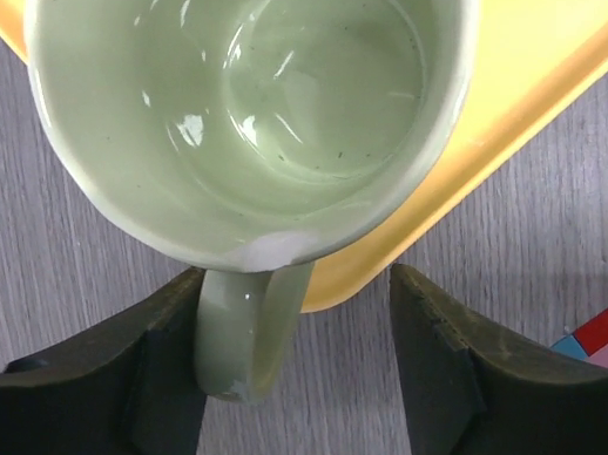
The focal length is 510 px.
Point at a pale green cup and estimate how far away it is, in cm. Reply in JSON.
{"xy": [251, 52], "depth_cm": 16.7}
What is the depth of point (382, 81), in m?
0.166
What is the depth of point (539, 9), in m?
0.158
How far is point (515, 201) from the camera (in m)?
0.170
